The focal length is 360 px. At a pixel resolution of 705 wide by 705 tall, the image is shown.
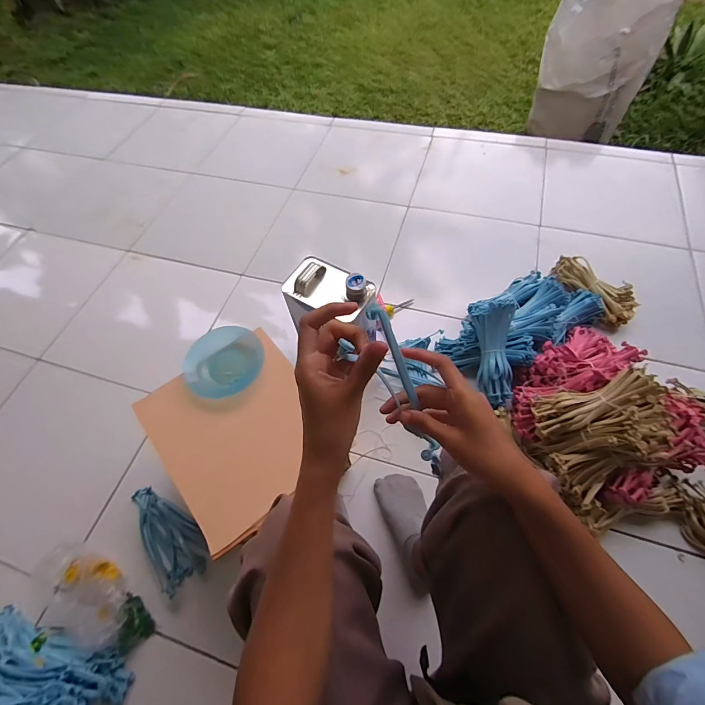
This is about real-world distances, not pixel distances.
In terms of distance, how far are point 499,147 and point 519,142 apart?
0.257 ft

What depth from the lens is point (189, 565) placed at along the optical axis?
66.2 centimetres

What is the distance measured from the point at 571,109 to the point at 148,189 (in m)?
1.520

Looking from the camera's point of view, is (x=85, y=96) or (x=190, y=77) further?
(x=190, y=77)

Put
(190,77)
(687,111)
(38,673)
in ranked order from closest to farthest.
(38,673), (687,111), (190,77)

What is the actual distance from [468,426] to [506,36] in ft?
8.757

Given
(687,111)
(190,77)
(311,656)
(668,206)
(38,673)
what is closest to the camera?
(311,656)

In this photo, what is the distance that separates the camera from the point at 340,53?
6.596ft

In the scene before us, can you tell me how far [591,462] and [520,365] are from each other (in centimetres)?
22.0

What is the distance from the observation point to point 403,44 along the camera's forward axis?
6.592ft

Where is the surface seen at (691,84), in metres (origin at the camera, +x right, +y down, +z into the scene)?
(1.385, -1.095, 1.452)

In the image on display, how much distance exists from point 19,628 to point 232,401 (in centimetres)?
49.1

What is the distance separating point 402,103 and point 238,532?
2027mm

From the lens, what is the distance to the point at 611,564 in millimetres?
290

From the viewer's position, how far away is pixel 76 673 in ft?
1.778

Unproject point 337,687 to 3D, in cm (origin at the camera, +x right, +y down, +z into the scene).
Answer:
(-1.3, 28.2, 29.9)

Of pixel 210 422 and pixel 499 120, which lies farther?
pixel 499 120

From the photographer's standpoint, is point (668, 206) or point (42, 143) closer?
point (668, 206)

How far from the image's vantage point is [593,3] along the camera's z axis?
1181 millimetres

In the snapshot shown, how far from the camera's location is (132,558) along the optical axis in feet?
2.217

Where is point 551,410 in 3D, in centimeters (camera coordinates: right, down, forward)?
(35.1, 10.3, 63.0)

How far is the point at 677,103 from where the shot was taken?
147.2 centimetres

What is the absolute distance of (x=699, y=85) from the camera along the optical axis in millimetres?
1462
